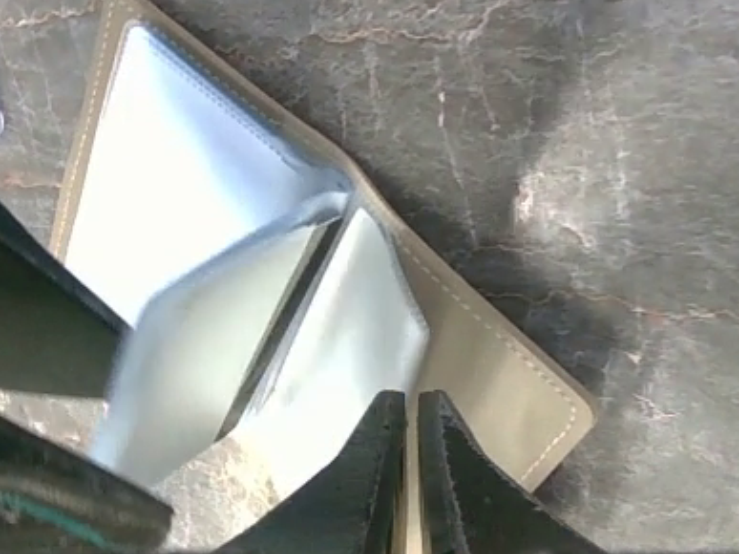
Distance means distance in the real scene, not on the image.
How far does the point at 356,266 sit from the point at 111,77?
88 mm

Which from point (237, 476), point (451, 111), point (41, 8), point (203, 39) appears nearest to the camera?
point (451, 111)

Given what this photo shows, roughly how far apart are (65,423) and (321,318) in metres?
0.142

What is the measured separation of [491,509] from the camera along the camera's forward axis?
90mm

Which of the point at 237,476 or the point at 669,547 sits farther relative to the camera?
the point at 237,476

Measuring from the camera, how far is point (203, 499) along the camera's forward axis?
0.922 ft

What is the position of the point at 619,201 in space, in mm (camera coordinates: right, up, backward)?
(50, 15, -164)

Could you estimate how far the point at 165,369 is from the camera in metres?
0.178

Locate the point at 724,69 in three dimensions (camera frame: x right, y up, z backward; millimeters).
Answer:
(64, 37, -145)

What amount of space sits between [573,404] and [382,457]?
0.090 metres

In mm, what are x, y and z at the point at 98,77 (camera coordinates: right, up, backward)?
(-74, 54, -233)

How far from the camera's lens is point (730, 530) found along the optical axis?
0.176 metres

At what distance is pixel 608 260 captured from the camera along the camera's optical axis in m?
0.170

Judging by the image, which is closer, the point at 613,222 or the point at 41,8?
the point at 613,222

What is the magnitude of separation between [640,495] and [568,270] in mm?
57

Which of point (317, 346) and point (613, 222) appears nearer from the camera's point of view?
point (613, 222)

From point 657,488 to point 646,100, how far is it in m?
0.087

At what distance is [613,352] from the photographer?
0.578 feet

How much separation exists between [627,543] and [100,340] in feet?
0.423

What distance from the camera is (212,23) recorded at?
0.205 meters

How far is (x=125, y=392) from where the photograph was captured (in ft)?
0.567

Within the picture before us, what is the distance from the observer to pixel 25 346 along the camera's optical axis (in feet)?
0.542

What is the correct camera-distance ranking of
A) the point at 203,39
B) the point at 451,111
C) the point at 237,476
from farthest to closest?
the point at 237,476 > the point at 203,39 > the point at 451,111
